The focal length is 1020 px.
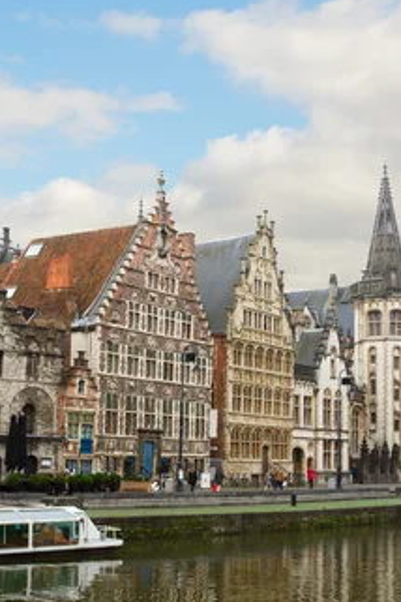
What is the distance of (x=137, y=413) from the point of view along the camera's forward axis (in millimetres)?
66155

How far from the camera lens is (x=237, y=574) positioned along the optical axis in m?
35.6

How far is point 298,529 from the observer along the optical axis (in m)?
53.0

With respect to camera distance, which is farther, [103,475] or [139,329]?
[139,329]

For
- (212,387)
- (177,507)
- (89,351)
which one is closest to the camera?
(177,507)

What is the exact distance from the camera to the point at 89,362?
62860mm

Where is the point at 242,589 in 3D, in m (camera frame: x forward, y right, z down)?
(31.93, 1.34, 9.15)

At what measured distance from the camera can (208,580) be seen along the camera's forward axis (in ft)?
111

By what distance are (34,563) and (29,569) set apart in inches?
46.8

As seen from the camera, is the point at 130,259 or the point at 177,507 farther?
the point at 130,259

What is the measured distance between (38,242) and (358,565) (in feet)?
136

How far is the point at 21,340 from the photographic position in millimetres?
58652

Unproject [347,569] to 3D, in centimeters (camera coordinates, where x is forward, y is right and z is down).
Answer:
(3917, 570, 1037)

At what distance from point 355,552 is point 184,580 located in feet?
47.8

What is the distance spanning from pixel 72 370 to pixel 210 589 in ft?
102

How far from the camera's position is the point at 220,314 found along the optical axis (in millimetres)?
77479

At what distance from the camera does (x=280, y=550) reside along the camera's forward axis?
44.8m

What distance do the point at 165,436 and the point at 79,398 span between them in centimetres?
945

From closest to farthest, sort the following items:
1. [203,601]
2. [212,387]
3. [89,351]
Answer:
[203,601] → [89,351] → [212,387]

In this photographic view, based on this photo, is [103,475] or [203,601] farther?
[103,475]

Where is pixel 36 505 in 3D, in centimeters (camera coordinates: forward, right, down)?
(4034, -658, 820)

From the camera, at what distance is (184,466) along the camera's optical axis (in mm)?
70239

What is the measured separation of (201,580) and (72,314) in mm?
33302
